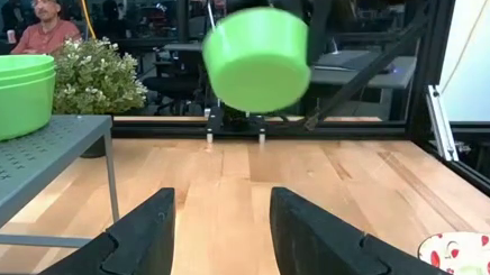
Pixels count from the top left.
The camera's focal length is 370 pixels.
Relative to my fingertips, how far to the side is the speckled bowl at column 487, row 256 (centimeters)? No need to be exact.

About 24 cm to the right.

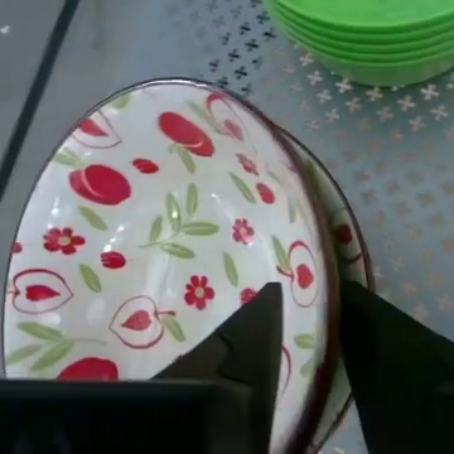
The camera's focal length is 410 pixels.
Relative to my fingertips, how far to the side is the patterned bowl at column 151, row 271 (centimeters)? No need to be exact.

About 6 cm to the left.

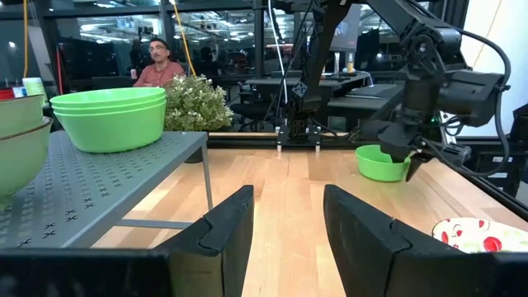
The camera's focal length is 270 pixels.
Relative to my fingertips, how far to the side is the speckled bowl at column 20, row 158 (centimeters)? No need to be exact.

About 16 cm to the left.

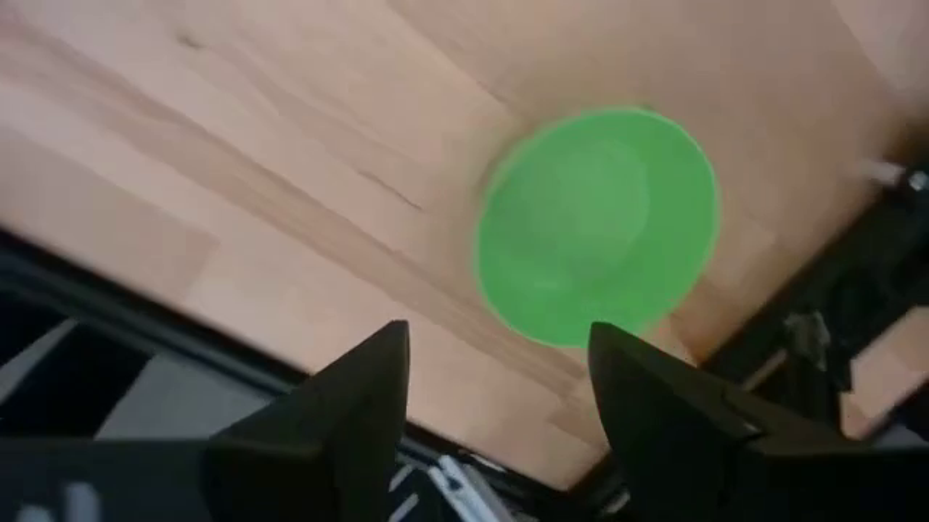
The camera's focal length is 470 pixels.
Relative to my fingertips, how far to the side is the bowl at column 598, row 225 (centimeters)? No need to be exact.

About 6 cm to the right.

